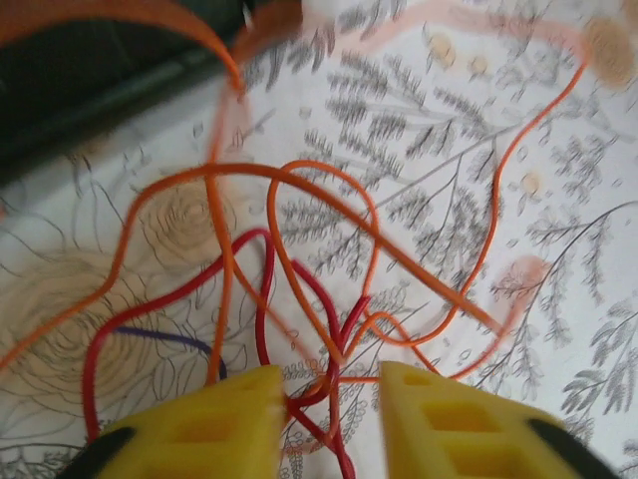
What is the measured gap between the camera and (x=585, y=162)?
0.18 m

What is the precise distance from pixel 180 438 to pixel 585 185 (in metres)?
0.19

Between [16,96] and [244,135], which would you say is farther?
[244,135]

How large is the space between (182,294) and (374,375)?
0.221 ft

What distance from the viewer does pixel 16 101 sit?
7.1cm

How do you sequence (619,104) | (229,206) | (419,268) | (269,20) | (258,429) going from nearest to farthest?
(258,429)
(269,20)
(229,206)
(419,268)
(619,104)

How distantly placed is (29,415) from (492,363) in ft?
0.49

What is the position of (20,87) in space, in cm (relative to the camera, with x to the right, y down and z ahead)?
(-5.6, -2.8, 7.1)

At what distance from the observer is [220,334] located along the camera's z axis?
114mm

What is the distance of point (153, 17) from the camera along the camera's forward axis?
8.0 centimetres

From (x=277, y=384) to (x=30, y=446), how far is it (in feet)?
0.22

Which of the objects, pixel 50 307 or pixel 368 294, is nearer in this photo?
pixel 50 307

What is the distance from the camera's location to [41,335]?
0.10m

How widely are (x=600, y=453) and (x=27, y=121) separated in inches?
8.90

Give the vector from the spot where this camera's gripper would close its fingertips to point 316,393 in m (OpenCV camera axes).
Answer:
(-0.004, 0.014, 0.029)

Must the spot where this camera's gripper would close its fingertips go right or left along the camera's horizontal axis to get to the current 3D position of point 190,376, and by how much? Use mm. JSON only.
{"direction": "left", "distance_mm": 39}

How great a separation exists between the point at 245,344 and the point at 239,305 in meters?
0.01

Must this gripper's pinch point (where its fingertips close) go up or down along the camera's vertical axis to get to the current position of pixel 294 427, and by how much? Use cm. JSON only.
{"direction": "down", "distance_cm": 2.3}

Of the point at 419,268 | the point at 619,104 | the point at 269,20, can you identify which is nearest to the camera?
the point at 269,20

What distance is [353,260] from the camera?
132 mm

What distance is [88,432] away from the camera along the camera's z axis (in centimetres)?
10.0

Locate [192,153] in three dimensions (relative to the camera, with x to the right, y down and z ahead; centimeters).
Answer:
(-3.9, -2.6, 11.7)

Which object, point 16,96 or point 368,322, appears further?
point 368,322

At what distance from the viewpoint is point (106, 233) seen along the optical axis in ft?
0.35

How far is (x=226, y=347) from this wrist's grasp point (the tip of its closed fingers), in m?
0.04

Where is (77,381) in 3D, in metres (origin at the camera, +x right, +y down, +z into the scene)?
(-0.064, 0.037, 0.100)

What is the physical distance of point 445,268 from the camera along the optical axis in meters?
0.14
